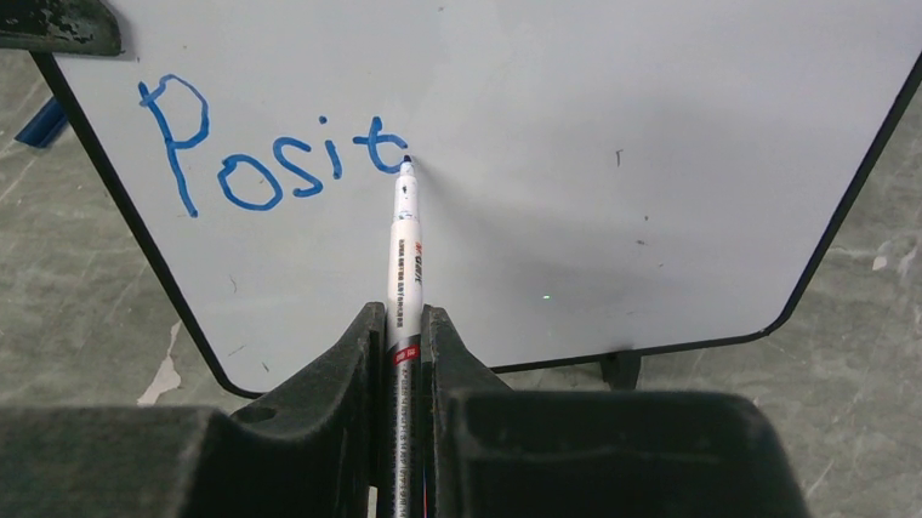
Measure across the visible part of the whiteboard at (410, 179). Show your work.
True size ≈ 29.9 cm
Edges: (107, 179), (861, 179)
Apparent size = 861 - 107 = 754 px
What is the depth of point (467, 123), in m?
0.19
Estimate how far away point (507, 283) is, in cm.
23.8
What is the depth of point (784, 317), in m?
0.27
